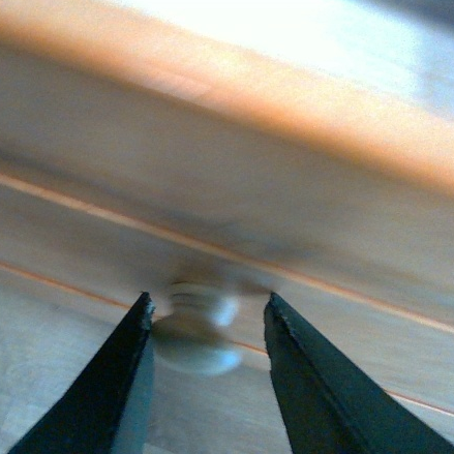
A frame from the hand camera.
<question>Depth reading at the round knob near (198, 328)?</question>
<answer>about 3.4 in</answer>
